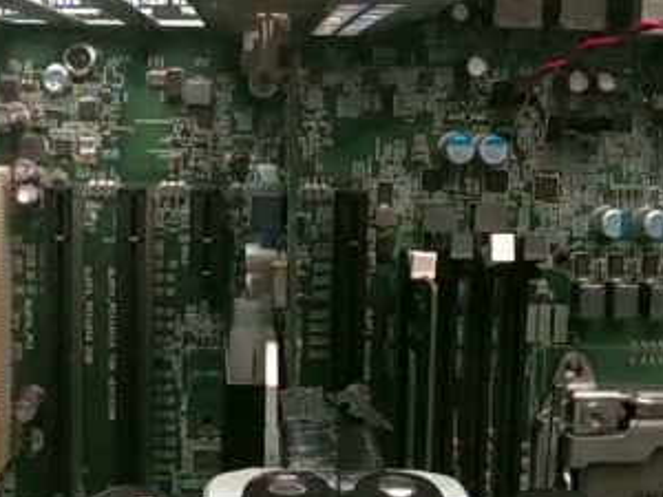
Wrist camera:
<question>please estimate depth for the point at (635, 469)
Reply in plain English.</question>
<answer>The distance from the camera to the point at (635, 469) is 271 millimetres.</answer>
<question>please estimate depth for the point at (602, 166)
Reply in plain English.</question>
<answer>The distance from the camera to the point at (602, 166) is 257 millimetres.</answer>
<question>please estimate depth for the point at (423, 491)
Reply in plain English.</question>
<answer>The distance from the camera to the point at (423, 491) is 115 millimetres.</answer>
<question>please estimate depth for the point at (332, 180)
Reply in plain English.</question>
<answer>The distance from the camera to the point at (332, 180) is 251 millimetres.</answer>
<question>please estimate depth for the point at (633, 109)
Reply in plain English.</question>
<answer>The distance from the camera to the point at (633, 109) is 254 millimetres.</answer>
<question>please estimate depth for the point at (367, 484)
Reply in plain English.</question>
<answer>The distance from the camera to the point at (367, 484) is 118 millimetres.</answer>
